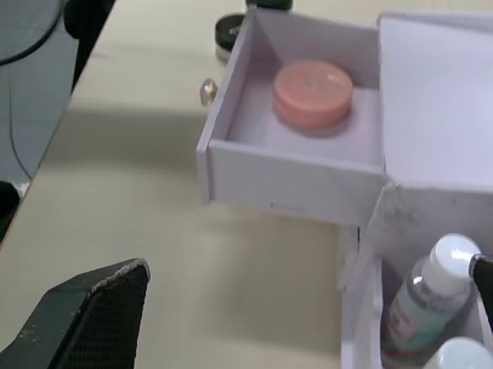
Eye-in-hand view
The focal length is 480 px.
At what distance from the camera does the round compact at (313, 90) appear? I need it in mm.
305 millimeters
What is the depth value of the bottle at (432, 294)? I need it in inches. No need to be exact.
9 inches
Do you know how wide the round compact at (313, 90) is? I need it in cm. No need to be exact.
5 centimeters
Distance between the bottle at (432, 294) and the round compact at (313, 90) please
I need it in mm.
153 millimeters
